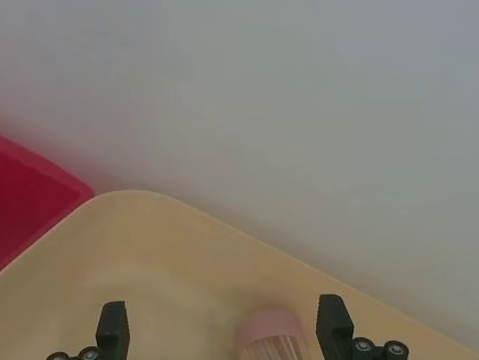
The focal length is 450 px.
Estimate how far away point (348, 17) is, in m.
0.226
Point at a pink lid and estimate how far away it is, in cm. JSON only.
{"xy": [267, 324], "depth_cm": 32.5}
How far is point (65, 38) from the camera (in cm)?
29.7
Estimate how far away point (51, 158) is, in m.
0.364
